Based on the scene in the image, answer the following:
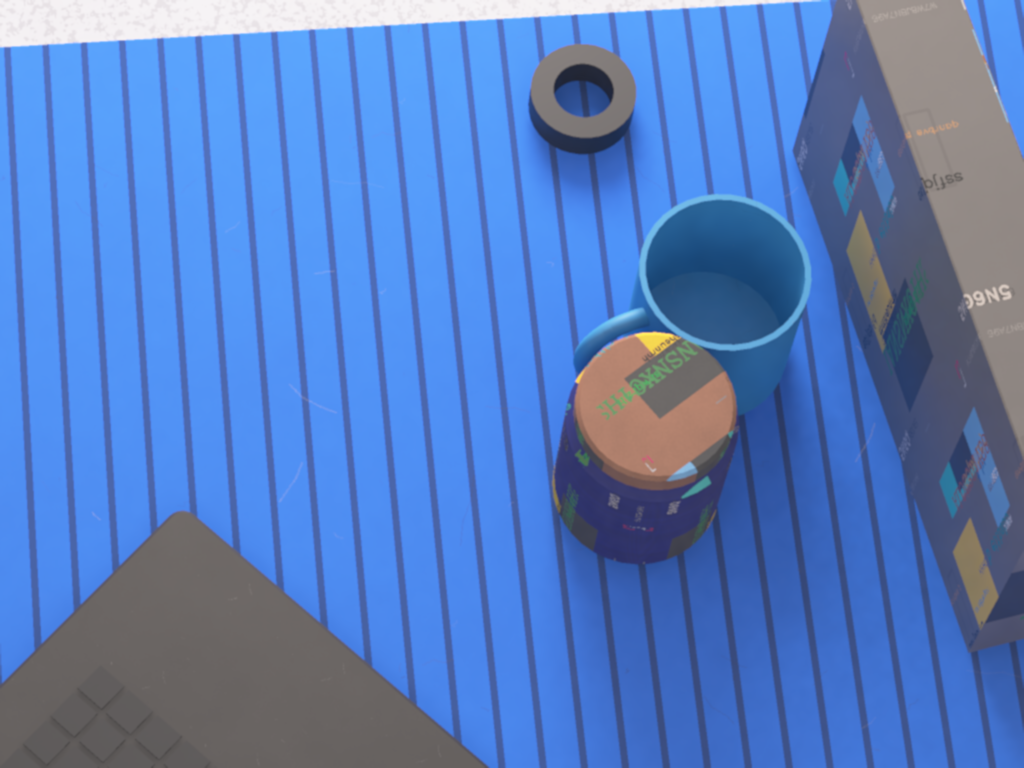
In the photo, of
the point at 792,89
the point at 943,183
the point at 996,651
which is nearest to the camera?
the point at 943,183

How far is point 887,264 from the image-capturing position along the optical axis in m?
1.78

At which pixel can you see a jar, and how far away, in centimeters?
[645,448], 171.1 centimeters

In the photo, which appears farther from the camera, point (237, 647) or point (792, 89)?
point (792, 89)

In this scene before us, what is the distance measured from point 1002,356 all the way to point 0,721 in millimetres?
511

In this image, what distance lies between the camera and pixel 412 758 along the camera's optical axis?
174.4 centimetres

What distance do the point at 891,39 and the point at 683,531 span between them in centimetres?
26.2

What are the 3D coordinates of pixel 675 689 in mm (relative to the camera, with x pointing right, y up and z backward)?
(81, -151, -1780)

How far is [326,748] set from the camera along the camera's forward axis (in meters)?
1.74

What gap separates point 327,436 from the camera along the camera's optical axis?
1.82m

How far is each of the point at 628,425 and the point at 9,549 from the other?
1.049 ft

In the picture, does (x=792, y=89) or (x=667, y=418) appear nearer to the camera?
(x=667, y=418)

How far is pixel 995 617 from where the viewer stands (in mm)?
1753

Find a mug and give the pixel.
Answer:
[719, 290]

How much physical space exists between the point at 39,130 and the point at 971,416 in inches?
20.49

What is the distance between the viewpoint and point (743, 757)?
69.59 inches

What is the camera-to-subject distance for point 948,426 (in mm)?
1739

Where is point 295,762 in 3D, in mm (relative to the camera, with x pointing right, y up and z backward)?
(-105, -183, -1740)

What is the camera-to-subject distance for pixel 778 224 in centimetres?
179.2
